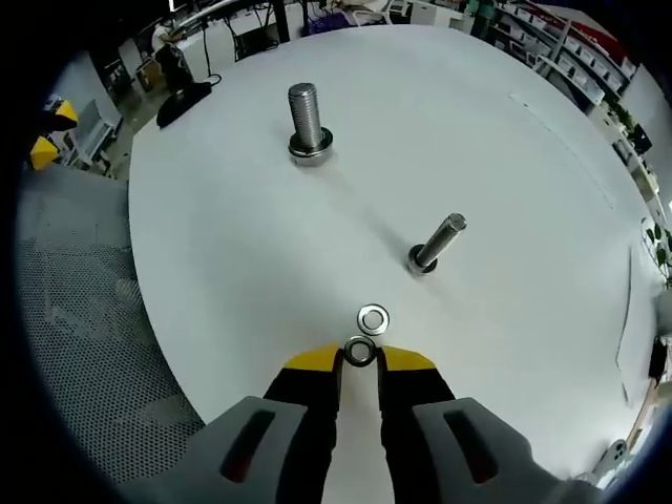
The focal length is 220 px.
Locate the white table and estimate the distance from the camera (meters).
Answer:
(242, 263), 0.142 meters

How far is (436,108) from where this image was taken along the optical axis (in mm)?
204

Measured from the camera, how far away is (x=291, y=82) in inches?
9.08

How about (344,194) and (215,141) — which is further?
(215,141)

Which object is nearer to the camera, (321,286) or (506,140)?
(321,286)

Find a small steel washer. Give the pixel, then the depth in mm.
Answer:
(359, 352), 121 mm

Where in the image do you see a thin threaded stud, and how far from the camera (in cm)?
[436, 244], 10.2 cm

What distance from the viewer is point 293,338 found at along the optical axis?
0.12 meters

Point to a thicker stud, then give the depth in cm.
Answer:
(307, 124), 13.6 cm

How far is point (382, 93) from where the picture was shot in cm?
21.3

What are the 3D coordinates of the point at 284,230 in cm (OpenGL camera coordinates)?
(-4.5, 1.5, -15.0)

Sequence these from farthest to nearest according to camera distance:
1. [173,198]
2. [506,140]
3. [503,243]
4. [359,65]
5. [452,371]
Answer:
[359,65] > [506,140] > [173,198] > [503,243] > [452,371]

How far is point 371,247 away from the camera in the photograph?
5.70 inches

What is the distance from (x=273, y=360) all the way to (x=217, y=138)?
23.1 centimetres

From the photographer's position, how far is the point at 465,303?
13.0 centimetres

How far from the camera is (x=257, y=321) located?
128 millimetres

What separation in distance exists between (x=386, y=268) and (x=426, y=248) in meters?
0.03

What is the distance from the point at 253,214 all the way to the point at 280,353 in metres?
0.10

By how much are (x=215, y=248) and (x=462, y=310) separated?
0.592 feet

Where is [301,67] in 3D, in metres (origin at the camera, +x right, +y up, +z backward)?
(-0.074, 0.285, -0.251)

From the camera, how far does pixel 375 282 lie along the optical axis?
0.448 ft
